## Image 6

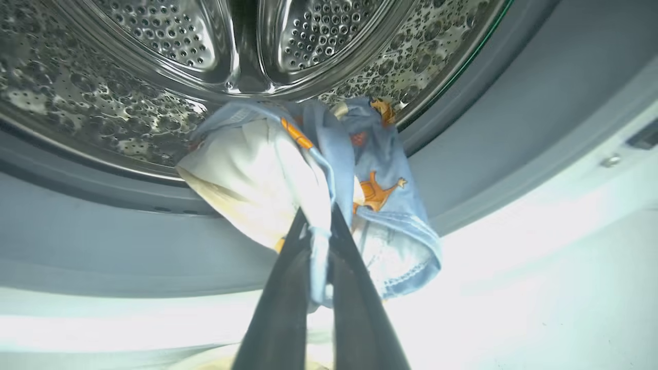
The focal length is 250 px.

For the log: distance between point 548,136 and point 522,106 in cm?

1.9

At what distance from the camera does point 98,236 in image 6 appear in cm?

16.5

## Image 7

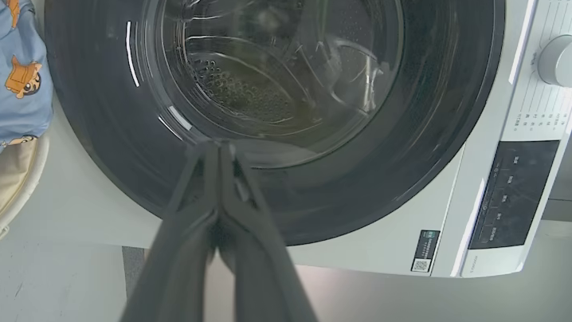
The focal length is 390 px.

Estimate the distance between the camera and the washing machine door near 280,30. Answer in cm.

46.3

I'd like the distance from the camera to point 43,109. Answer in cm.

38.0

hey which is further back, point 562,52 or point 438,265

point 438,265

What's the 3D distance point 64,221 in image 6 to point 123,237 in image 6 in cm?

3.6

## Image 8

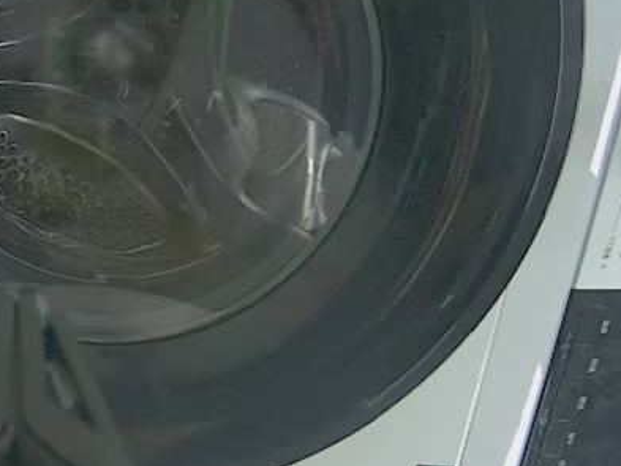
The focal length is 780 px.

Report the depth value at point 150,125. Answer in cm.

47.6

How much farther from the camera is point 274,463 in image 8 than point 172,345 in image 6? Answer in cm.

26.1

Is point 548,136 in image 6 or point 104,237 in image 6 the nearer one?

point 548,136 in image 6

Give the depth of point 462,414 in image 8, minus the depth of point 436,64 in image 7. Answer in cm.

13.8

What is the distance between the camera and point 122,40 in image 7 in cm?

42.1

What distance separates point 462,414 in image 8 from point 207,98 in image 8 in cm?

27.1

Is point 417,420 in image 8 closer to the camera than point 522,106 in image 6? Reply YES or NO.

NO

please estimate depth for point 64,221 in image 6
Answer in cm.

15.6

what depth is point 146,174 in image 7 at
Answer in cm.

47.7

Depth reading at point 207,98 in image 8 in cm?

47.7

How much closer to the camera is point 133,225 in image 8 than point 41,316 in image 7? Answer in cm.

40.6

